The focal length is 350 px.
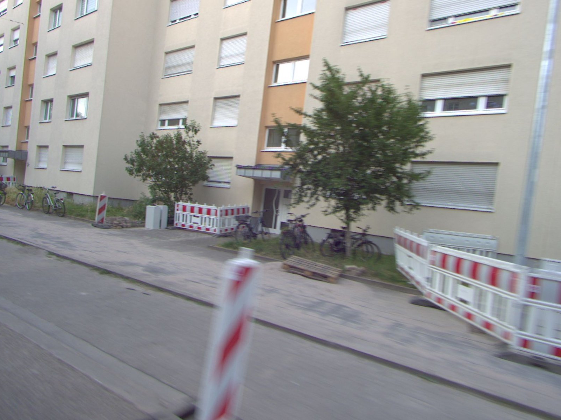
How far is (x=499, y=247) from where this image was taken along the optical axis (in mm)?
10037

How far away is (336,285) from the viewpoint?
7.13 meters

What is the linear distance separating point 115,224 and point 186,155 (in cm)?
414

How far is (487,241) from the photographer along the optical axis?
32.6ft

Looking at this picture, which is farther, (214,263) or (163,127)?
(163,127)

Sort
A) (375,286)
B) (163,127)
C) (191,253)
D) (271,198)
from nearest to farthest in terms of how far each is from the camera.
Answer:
(375,286), (191,253), (271,198), (163,127)

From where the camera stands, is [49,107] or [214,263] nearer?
[214,263]

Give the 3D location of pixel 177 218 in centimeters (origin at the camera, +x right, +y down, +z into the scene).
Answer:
(-449, 35, 1491)

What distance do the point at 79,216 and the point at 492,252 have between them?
48.7 feet

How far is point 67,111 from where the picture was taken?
64.9 ft

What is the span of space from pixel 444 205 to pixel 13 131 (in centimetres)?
2762

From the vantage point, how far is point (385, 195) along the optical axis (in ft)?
27.8

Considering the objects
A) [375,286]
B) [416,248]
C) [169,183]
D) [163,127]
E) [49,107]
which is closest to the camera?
[416,248]

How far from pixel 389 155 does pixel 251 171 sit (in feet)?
22.2

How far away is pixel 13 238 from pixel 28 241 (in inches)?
21.4

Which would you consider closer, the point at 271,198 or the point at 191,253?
the point at 191,253

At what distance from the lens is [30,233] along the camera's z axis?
927 centimetres

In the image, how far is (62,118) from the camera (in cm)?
1993

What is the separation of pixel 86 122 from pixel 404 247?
17697 mm

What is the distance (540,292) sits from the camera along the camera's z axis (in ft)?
13.4

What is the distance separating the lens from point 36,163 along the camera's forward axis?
2175 cm

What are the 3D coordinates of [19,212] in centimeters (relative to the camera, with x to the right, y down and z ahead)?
(-1073, 9, 1397)

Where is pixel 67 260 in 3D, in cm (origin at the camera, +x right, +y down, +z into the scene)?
(-430, 98, 687)
